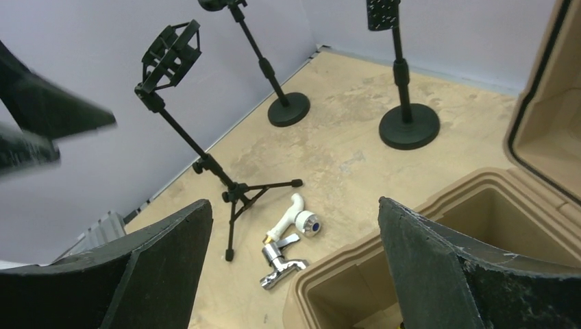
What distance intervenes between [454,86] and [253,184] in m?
0.453

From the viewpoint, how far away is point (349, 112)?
0.655 meters

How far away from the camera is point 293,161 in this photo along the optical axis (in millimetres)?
628

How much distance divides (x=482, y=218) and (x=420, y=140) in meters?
0.243

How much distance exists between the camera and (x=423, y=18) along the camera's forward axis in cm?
58.4

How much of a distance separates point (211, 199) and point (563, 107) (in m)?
0.588

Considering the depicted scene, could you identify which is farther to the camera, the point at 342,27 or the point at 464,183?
the point at 342,27

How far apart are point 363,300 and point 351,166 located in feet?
0.903

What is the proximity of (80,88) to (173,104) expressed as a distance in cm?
18.9

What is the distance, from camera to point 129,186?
74.1 cm

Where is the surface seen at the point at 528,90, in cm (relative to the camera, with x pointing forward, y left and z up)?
(22.1, -17.5, 5.9)

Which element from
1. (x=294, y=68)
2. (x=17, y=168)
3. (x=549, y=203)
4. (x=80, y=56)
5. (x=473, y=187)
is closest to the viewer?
(x=17, y=168)

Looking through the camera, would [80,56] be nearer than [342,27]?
Yes

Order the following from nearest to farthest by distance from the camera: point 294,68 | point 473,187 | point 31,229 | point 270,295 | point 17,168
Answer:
point 17,168 < point 473,187 < point 270,295 < point 31,229 < point 294,68

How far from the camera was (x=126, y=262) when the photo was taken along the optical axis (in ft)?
0.268

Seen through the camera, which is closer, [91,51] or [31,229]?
[91,51]

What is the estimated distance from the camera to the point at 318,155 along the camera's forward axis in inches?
24.05

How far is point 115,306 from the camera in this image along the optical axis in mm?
74

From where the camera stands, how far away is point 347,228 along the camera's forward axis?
0.487 metres

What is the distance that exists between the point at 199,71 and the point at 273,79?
0.204m

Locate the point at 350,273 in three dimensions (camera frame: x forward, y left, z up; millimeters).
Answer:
(291, -53, -103)

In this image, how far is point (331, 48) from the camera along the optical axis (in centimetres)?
86.6

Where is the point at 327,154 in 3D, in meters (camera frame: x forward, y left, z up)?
(0.606, -0.063, 0.028)
